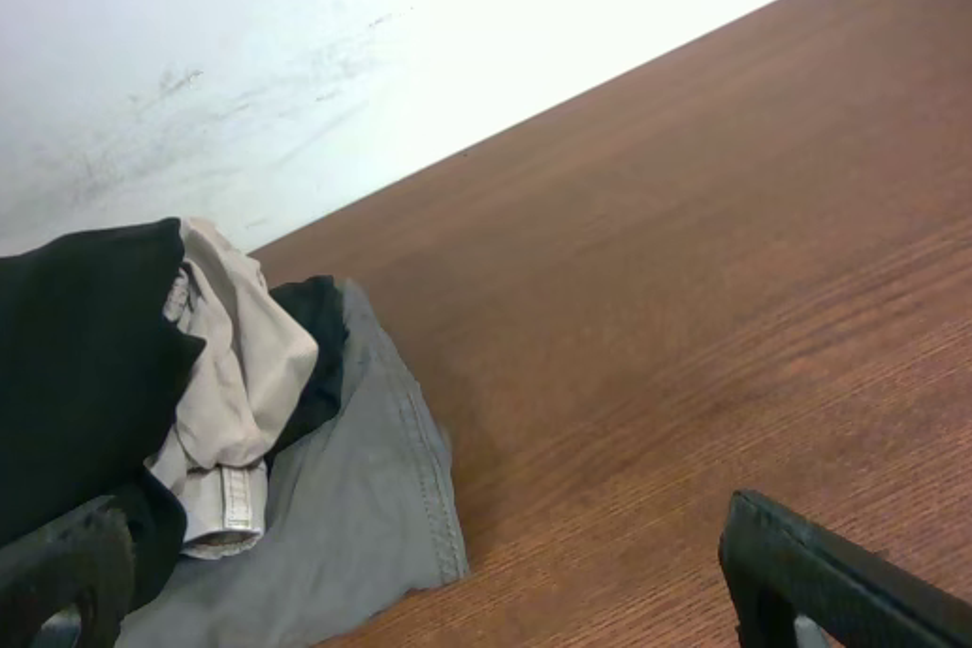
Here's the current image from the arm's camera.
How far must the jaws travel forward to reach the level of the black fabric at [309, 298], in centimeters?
27.0
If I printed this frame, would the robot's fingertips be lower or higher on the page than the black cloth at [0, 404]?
lower
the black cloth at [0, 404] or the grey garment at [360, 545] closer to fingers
grey garment
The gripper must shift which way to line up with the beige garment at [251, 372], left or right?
left
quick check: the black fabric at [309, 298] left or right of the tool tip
left
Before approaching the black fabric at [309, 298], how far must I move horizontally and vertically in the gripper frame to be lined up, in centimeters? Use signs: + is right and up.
[-7.5, -8.7]
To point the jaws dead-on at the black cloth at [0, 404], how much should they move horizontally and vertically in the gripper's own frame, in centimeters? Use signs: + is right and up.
[-15.3, -5.3]
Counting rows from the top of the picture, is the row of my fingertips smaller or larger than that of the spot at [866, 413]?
larger
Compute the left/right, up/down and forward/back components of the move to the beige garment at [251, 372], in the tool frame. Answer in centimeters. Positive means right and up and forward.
[-7.5, -6.4, 14.8]
